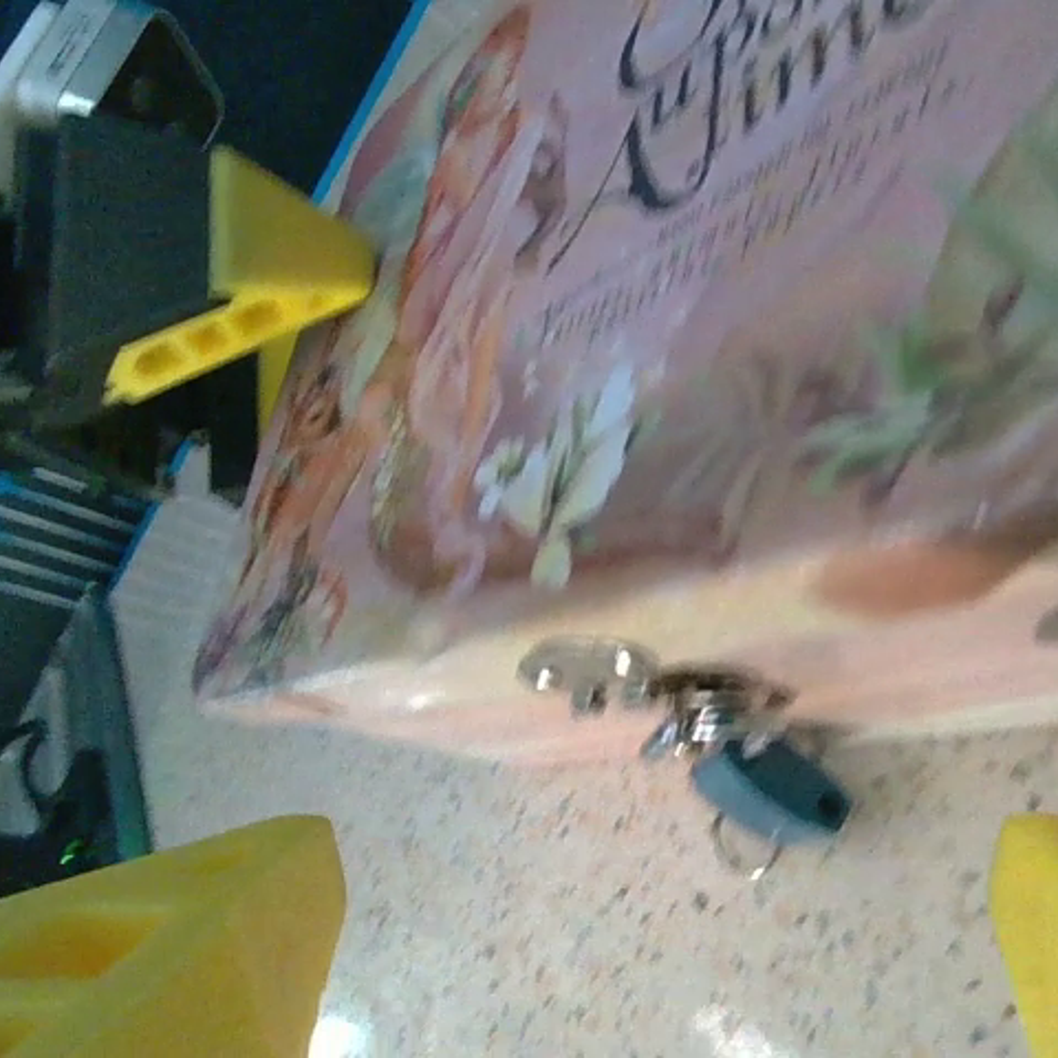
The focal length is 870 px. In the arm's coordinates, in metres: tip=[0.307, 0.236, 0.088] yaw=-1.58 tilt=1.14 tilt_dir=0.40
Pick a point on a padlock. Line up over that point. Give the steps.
Padlock: at (772, 792)
Where the gripper would land: (972, 920)
Error right in the image ≈ -0.021 m
Error up in the image ≈ 0.020 m
Image right, in the arm's axes = (cos(yaw), sin(yaw)) = (cos(-1.58), sin(-1.58)) = (-0.009, -1.000)
Image up, in the arm's axes = (-sin(yaw), cos(yaw)) = (1.000, -0.009)
Move = error right · image right + error up · image up = -0.021 · (-0.009, -1.000) + 0.020 · (1.000, -0.009) = (0.020, 0.021) m
Target = tip + move = (0.307, 0.236) + (0.020, 0.021) = (0.327, 0.257) m
Length of the move = √(0.020² + 0.021²) = 0.029 m
Lined up before the move (within 0.02 m)? 0.029 ≥ 0.02, so no
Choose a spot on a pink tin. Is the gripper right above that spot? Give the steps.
Pink tin: at (825, 287)
Where the gripper would land: (972, 920)
Error right in the image ≈ 0.032 m (measured parallel to the ground, though from here the point appears left of the landing spot)
Error up in the image ≈ 0.057 m
Image right, in the arm's axes = (cos(yaw), sin(yaw)) = (cos(-1.58), sin(-1.58)) = (-0.009, -1.000)
Image up, in the arm's axes = (-sin(yaw), cos(yaw)) = (1.000, -0.009)
Move = error right · image right + error up · image up = 0.032 · (-0.009, -1.000) + 0.057 · (1.000, -0.009) = (0.057, -0.033) m
Target = tip + move = (0.307, 0.236) + (0.057, -0.033) = (0.364, 0.203) m
Length of the move = √(0.057² + (-0.033)²) = 0.066 m
Lined up (within 0.02 m)? 0.066 ≥ 0.02, so no
